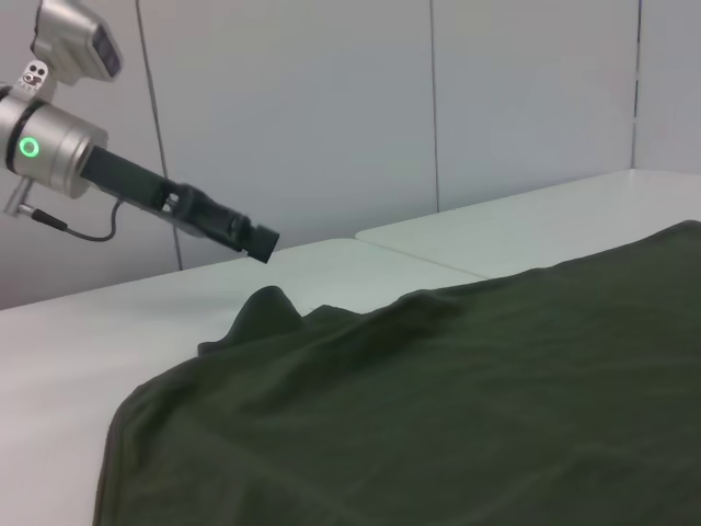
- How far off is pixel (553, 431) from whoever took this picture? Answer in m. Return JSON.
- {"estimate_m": 0.385}
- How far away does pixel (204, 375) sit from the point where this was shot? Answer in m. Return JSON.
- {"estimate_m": 0.460}
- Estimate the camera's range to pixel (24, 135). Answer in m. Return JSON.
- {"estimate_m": 0.502}
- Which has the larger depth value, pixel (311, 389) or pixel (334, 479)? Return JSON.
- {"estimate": "pixel (311, 389)"}
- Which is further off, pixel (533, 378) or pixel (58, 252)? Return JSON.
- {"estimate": "pixel (58, 252)"}
